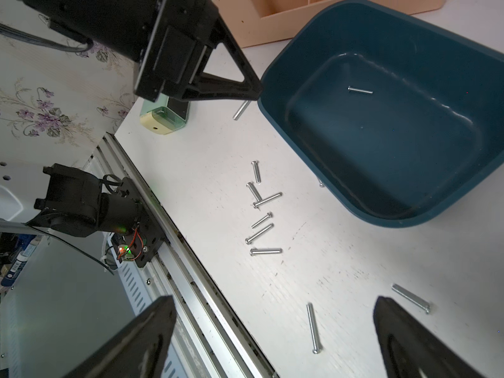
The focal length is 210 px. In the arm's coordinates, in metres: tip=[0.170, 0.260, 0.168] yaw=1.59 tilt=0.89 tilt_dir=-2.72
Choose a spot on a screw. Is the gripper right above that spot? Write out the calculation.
Screw: pixel (254, 237)
Spot straight below the gripper: (335, 283)
Gap right in the picture ~ -0.103 m
Gap up in the picture ~ 0.052 m
Picture right, in the arm's axes = (cos(yaw), sin(yaw)) = (cos(1.59), sin(1.59)) = (-0.019, 1.000)
Picture up, in the arm's axes = (-sin(yaw), cos(yaw)) = (-1.000, -0.019)
Move = gap right * picture right + gap up * picture up = -0.103 * (-0.019, 1.000) + 0.052 * (-1.000, -0.019) = (-0.050, -0.104) m
New position = tip + move = (0.170, 0.260) + (-0.050, -0.104) = (0.120, 0.156) m
Length of the move = sqrt((-0.050)**2 + (-0.104)**2) = 0.115 m
Lined up (within 0.02 m)? 0.115 >= 0.02, so no
